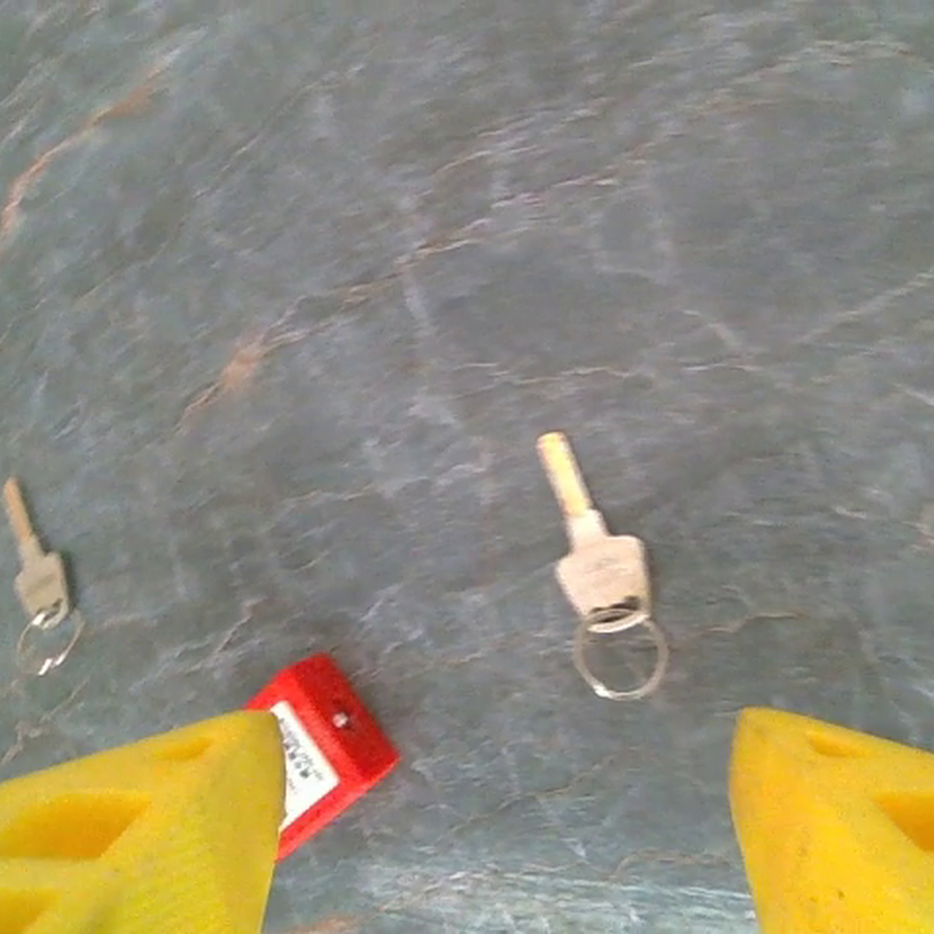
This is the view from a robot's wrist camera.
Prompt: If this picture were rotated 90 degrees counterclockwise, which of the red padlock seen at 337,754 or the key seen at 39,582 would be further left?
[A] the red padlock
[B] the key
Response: B

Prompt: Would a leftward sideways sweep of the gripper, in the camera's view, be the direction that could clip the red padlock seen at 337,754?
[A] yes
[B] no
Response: A

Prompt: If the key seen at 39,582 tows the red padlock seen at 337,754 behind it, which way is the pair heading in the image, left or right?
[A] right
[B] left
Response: B

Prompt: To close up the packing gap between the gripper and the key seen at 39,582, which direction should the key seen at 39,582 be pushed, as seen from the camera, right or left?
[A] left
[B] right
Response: B

